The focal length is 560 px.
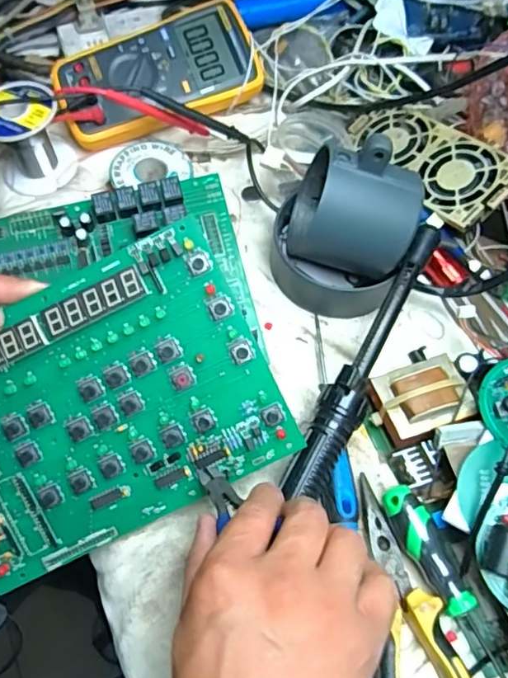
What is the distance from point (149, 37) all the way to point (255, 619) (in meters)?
0.471

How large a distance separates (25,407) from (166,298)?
111 mm

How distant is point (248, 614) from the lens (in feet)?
0.768

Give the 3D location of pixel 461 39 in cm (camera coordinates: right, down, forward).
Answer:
(17.9, -26.1, 51.9)

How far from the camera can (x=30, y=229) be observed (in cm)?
42.5

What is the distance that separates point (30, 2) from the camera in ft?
1.844

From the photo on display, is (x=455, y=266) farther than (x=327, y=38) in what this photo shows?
No

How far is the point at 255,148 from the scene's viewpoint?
1.649 ft

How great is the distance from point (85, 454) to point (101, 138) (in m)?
0.291

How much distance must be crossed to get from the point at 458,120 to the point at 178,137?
0.785ft

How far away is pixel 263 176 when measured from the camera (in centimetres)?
50.6

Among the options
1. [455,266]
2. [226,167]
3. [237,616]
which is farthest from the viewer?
[226,167]

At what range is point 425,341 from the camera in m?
0.443

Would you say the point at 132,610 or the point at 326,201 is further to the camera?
the point at 326,201

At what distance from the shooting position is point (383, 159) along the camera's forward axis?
1.254ft

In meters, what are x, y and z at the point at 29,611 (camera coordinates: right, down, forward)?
(-0.365, 0.442, 0.872)

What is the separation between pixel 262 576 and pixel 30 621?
797mm

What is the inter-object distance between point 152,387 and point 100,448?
0.167 feet

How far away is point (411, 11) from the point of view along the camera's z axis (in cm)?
52.0

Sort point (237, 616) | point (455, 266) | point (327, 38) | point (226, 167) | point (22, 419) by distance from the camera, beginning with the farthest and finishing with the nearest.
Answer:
point (327, 38) → point (226, 167) → point (455, 266) → point (22, 419) → point (237, 616)

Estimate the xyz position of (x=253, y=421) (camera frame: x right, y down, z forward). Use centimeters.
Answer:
(-0.1, 5.1, 35.0)

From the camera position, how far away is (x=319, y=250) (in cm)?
41.5

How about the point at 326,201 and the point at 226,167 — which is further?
the point at 226,167
